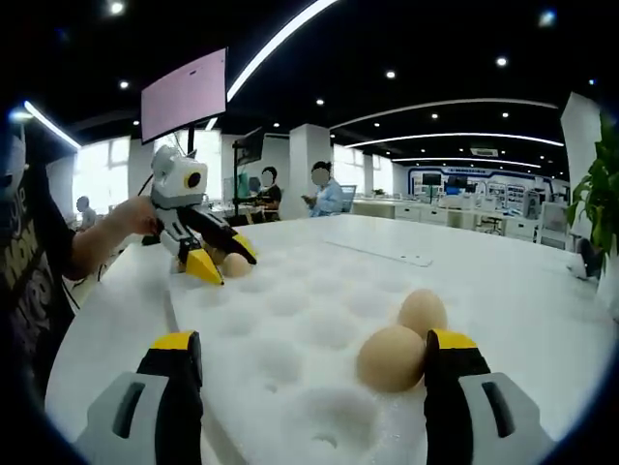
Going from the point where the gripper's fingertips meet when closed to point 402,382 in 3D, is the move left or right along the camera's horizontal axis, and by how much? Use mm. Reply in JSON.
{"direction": "right", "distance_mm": 34}

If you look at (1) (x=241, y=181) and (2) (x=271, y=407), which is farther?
(1) (x=241, y=181)

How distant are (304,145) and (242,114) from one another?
1.55 meters

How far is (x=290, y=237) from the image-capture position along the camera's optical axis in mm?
614

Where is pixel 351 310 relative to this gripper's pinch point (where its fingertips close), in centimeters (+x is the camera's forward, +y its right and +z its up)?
(3.6, 2.1, -0.4)

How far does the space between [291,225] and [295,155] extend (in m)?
4.00

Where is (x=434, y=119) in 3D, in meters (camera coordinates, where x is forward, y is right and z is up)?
(3.379, 2.725, 2.694)

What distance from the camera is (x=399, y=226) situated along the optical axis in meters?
0.82

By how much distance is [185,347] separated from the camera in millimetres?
72

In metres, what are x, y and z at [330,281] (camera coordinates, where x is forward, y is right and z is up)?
(0.224, 0.020, -0.046)

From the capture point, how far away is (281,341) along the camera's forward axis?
0.416 ft

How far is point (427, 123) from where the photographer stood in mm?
3663

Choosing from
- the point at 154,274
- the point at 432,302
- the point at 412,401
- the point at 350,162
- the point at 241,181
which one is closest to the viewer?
the point at 412,401

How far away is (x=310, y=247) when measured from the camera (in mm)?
497

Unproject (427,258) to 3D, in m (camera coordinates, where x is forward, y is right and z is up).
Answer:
(0.386, 0.245, -0.038)

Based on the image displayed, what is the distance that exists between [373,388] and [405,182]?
22.699 feet

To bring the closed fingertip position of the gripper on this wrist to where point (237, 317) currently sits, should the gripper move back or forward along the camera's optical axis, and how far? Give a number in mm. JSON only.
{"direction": "forward", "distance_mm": 27}

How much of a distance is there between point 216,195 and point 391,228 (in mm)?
4407

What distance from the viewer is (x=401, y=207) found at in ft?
8.60

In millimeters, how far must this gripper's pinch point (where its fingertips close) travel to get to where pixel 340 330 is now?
17

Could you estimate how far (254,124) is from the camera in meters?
4.14

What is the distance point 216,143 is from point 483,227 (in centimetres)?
548.8

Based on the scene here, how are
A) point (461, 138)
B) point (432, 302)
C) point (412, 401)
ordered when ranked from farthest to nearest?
point (461, 138)
point (432, 302)
point (412, 401)

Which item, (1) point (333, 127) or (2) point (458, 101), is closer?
(2) point (458, 101)

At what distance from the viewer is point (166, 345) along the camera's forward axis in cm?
6.9

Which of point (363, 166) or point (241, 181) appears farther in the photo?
point (363, 166)

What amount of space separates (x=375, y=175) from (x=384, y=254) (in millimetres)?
6116
